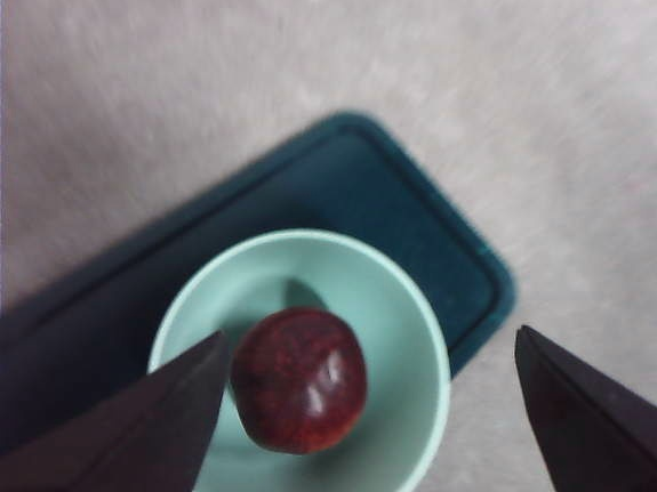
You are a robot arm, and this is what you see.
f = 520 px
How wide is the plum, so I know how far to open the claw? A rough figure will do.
Something like 6 centimeters.
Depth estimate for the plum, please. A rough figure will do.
It's roughly 20 centimeters from the lens.
